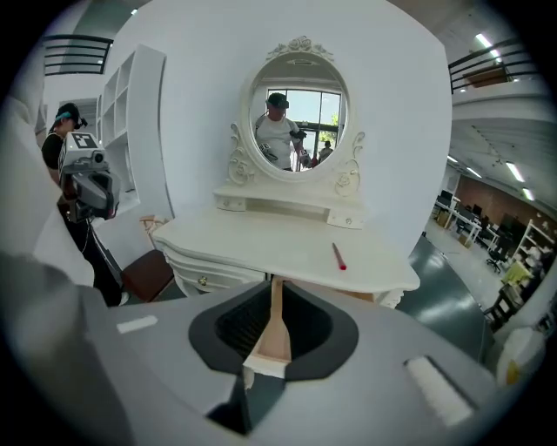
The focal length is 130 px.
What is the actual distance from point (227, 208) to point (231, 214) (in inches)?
2.09

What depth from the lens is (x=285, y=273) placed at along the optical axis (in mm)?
345

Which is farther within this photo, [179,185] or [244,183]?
[179,185]

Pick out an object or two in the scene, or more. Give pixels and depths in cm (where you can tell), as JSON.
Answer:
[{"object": "pen", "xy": [339, 259], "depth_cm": 38.7}, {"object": "drawer", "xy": [218, 280], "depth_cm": 39.8}, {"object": "oval mirror", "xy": [299, 116]}]

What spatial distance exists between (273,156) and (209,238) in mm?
480

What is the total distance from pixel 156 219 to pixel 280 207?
857 mm

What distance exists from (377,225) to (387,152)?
1.214 ft

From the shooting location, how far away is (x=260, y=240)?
45.3 cm

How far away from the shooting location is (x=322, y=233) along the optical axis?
0.508m

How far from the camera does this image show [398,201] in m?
0.538

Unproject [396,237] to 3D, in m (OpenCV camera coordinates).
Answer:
(0.686, 0.093, 0.608)

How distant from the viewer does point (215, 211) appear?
0.637 meters

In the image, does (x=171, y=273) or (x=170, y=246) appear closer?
(x=170, y=246)

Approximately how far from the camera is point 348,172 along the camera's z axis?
54.8cm

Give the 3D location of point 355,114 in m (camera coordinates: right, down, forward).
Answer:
(0.331, -0.454, 0.421)

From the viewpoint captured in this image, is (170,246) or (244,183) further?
(244,183)

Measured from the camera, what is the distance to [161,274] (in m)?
0.658

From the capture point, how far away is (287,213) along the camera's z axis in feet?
2.119
